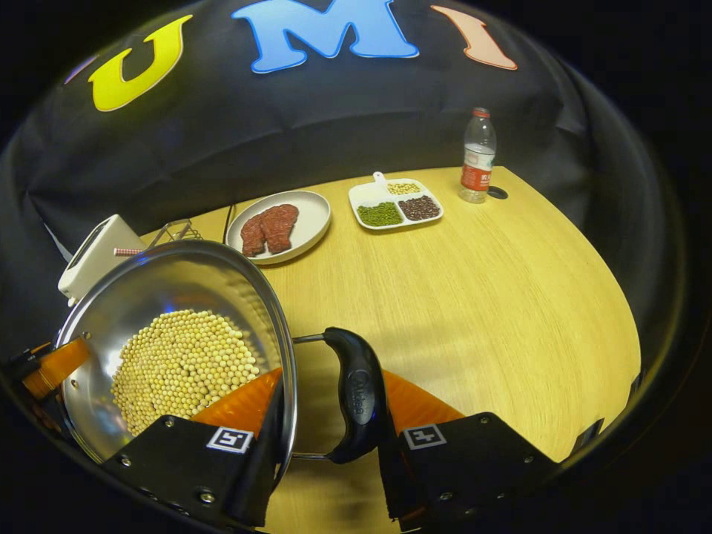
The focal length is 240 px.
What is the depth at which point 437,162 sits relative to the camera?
532mm

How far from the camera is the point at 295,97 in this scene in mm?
354

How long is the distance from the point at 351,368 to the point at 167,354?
0.19 metres

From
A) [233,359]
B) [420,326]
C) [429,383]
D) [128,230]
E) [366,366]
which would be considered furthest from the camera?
[128,230]

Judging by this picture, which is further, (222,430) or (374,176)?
(374,176)

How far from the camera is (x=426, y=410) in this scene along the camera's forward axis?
0.08m

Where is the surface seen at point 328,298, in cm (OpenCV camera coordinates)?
(-3.7, 4.9, 32.1)

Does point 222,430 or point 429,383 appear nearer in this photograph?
point 222,430

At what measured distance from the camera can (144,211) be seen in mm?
422

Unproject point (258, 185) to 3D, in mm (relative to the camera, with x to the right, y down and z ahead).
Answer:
(-228, -227, 506)

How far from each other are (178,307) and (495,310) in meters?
0.38

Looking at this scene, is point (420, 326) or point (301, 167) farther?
point (301, 167)

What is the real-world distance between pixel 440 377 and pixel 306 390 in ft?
0.49

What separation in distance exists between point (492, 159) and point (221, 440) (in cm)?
51.7

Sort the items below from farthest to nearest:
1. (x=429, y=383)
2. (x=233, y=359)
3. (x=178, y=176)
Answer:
1. (x=178, y=176)
2. (x=429, y=383)
3. (x=233, y=359)

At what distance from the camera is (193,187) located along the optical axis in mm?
441

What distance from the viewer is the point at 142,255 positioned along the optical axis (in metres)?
0.16

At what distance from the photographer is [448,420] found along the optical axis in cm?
7.3

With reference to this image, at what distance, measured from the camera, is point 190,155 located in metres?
0.38

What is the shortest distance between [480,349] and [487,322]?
43 mm

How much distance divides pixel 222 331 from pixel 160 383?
0.289 ft

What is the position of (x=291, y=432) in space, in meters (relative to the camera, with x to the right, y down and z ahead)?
(-0.024, 0.079, 0.074)

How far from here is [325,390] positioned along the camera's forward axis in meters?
0.23
